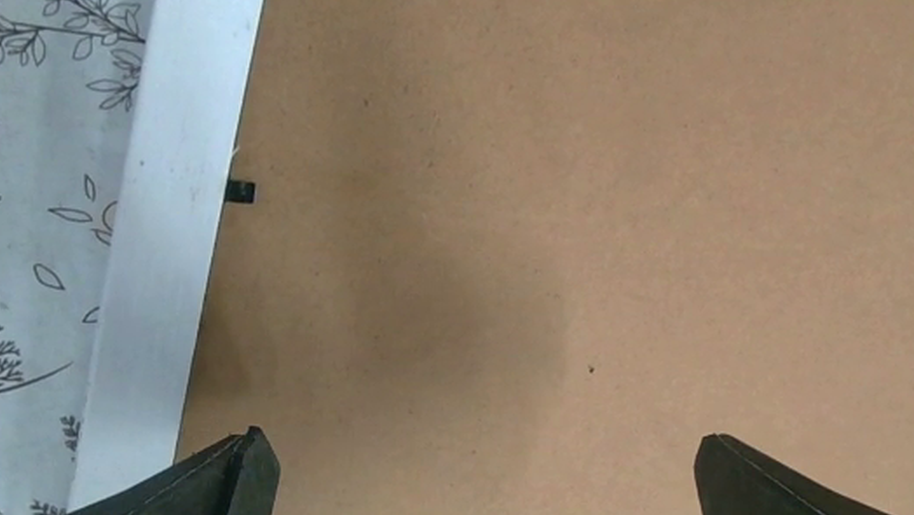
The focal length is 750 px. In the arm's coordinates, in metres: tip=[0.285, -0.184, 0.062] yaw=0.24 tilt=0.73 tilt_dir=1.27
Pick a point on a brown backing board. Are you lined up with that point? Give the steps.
Brown backing board: pixel (764, 182)
Going straight down, the gripper lands at: (419, 389)
Error right in the image ≈ 0.094 m
Error up in the image ≈ 0.048 m
Image right, in the arm's axes = (cos(yaw), sin(yaw)) = (cos(0.24), sin(0.24)) = (0.971, 0.238)
Image up, in the arm's axes = (-sin(yaw), cos(yaw)) = (-0.238, 0.971)
Move = error right * image right + error up * image up = 0.094 * (0.971, 0.238) + 0.048 * (-0.238, 0.971) = (0.080, 0.069) m
Target = tip + move = (0.285, -0.184) + (0.080, 0.069) = (0.365, -0.115) m
Length of the move = sqrt(0.080^2 + 0.069^2) = 0.106 m
Lined up (within 0.02 m)? 0.106 >= 0.02, so no
